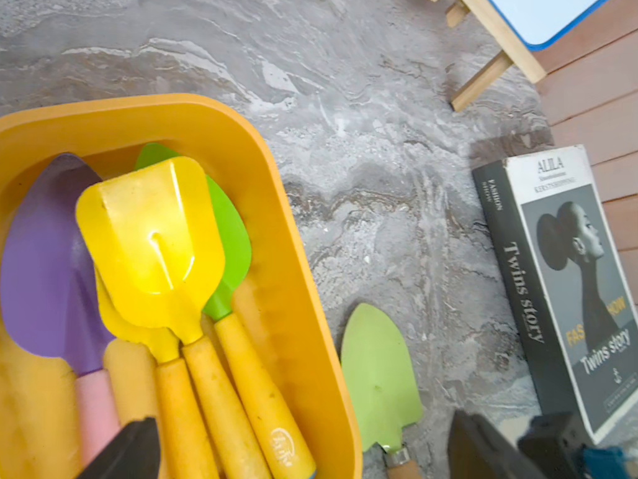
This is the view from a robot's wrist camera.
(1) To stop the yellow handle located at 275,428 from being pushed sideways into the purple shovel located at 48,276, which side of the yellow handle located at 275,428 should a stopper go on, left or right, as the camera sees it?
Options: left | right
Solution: left
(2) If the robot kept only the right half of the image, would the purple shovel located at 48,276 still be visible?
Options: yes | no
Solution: no
